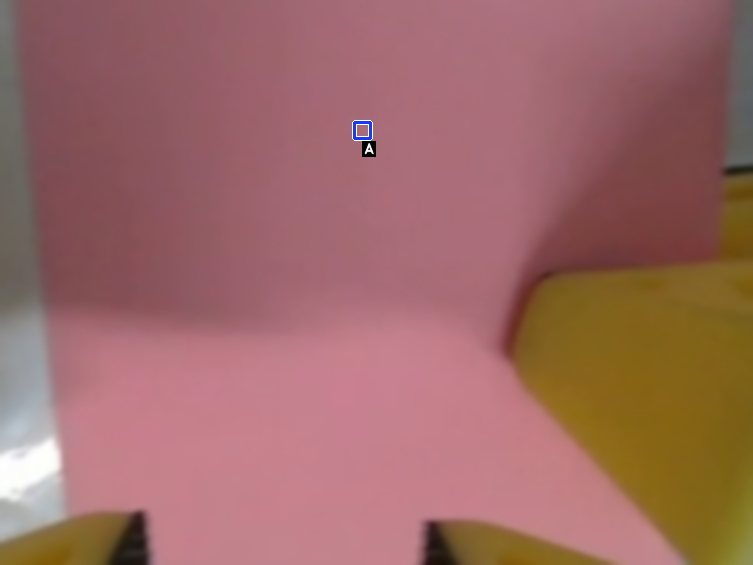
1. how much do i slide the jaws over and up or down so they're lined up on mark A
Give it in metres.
0.010 m to the right, 0.029 m up
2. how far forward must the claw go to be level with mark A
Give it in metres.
0.051 m
